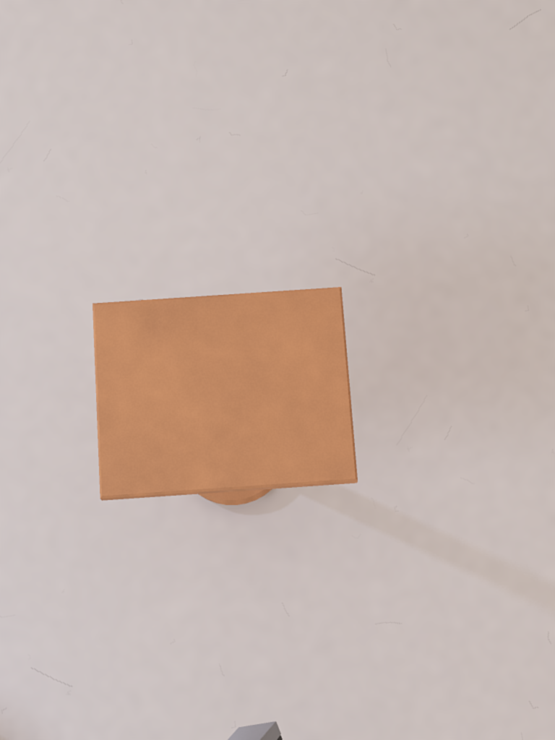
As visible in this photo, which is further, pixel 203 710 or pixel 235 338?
pixel 203 710

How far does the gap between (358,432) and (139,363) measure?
0.598ft

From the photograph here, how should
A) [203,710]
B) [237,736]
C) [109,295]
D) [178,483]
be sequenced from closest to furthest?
[237,736]
[178,483]
[203,710]
[109,295]

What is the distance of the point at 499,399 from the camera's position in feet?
2.51

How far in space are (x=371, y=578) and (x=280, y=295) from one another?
0.19 m

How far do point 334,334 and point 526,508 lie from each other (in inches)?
7.60

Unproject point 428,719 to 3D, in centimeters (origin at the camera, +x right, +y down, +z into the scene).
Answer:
(8.0, 18.4, 72.4)

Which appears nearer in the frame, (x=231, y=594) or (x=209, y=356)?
(x=209, y=356)

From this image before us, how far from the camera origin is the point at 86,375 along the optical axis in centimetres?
76.7

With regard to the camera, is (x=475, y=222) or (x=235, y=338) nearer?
(x=235, y=338)

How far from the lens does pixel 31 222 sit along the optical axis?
2.586 feet

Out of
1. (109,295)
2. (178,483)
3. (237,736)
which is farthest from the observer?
(109,295)

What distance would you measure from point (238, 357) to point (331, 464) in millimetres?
64

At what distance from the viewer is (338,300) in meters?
0.62

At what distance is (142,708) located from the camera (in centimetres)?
72.5

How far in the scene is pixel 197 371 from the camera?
2.022 feet

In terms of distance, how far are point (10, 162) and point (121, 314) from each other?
0.22m

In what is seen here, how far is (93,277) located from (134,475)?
0.673 ft

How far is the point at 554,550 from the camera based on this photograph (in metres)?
0.74

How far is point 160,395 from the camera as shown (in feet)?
2.01

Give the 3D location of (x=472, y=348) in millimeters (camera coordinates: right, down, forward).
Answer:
(109, -12, 771)

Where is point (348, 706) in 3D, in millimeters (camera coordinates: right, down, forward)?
(38, 177, 725)

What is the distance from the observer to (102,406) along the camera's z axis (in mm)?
612
